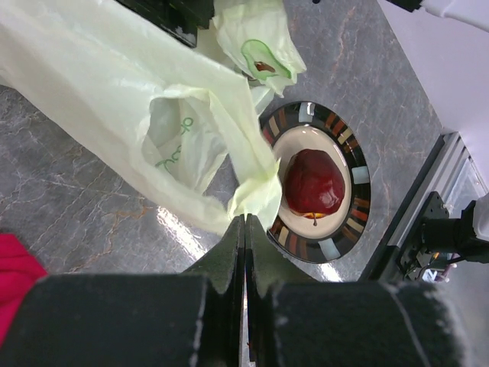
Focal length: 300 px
To fit around the dark red apple at (x=313, y=183), the fingers should spread 7.2 centimeters.
Comparing how far the bag at (x=114, y=92) and the striped plate at (x=359, y=180) are from the camera, the farther is the striped plate.
